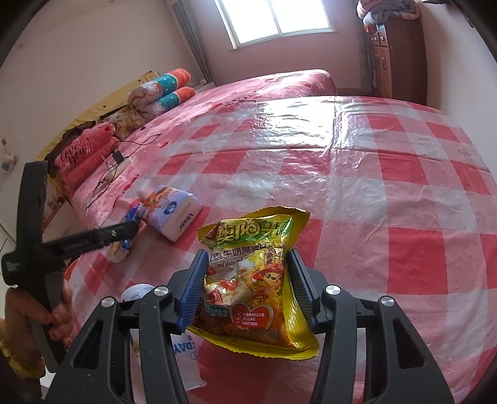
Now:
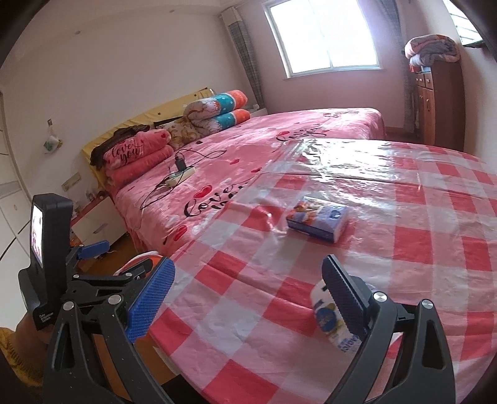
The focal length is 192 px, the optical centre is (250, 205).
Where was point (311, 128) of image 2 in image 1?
[245, 96]
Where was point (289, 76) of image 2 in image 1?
[235, 47]
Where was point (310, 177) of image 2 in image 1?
[190, 157]
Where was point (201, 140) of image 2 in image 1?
[145, 126]
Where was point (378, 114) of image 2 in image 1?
[326, 74]
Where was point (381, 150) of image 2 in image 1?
[290, 109]
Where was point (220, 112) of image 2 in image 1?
[162, 94]
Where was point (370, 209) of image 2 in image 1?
[234, 191]
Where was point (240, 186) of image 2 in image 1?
hidden
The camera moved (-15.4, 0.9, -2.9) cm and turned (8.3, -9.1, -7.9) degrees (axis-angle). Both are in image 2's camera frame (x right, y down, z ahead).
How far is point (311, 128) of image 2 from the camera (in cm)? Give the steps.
Same point in image 1: (245, 96)
Lens distortion: too large to triangulate
Depth by eye ≈ 97.8 cm
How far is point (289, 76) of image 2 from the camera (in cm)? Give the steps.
Same point in image 1: (235, 47)
Lens distortion: too large to triangulate
Depth by eye ≈ 233.1 cm
